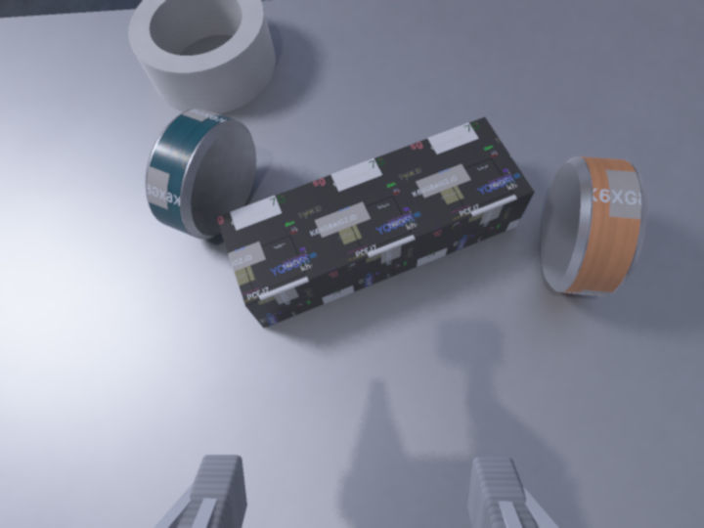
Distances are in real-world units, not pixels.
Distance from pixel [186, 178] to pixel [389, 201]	127 millimeters
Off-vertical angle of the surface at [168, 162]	64 deg
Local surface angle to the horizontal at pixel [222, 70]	89 deg
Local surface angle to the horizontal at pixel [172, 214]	71 deg
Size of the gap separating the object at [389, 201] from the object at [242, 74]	127 millimeters
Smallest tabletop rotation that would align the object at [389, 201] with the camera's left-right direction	22 deg
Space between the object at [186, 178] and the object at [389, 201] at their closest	11 millimeters
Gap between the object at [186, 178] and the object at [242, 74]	49 millimeters
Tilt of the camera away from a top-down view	24 deg
